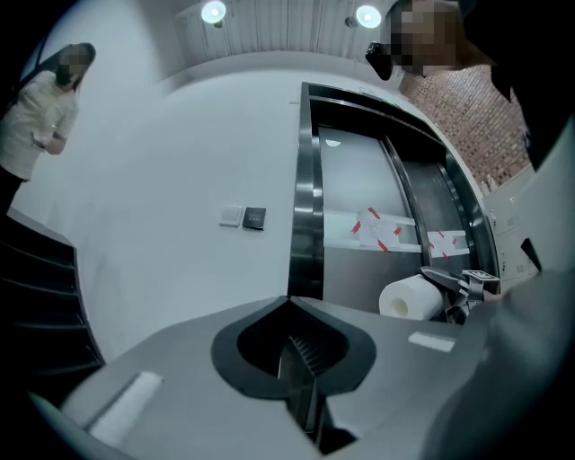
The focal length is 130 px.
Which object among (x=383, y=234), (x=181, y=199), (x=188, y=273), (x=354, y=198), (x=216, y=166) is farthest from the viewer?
(x=354, y=198)

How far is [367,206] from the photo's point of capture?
2.610 feet

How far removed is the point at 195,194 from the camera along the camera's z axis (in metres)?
0.566

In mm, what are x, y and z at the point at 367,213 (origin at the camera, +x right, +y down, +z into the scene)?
(506, -97, 775)

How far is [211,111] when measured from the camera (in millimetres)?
898

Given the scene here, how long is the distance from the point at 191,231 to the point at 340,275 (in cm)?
71.9

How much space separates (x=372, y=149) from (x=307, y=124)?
732 millimetres

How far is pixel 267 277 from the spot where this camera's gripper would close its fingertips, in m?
0.375

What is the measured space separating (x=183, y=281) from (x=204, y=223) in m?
0.250

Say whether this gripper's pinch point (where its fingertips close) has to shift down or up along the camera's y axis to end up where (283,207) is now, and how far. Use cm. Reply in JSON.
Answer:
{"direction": "up", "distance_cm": 14.0}

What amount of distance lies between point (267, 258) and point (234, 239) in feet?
0.482

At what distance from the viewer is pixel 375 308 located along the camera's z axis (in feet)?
1.877

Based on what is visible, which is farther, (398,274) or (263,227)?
(398,274)

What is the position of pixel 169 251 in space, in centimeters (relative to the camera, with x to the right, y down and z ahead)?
(-50.4, 9.5, 46.8)

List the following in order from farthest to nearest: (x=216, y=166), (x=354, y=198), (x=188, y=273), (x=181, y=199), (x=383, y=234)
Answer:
(x=354, y=198) → (x=383, y=234) → (x=216, y=166) → (x=181, y=199) → (x=188, y=273)

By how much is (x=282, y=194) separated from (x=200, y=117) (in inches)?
44.98

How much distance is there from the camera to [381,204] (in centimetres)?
80.7

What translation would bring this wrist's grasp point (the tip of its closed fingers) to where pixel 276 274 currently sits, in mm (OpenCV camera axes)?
(-47, 108, 353)

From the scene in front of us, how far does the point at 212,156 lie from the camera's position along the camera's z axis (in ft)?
2.151

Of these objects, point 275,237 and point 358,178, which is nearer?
point 275,237

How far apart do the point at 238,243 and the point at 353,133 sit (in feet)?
4.848

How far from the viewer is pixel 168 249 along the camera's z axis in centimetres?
46.9

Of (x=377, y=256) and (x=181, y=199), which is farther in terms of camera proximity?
(x=377, y=256)

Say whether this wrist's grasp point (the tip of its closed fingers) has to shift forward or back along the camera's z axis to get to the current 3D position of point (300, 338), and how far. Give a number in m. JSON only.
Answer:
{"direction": "back", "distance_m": 0.025}

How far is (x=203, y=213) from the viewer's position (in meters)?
0.534

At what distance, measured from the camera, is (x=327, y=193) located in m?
0.815

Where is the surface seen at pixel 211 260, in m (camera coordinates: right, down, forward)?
(-0.287, 0.119, 0.469)
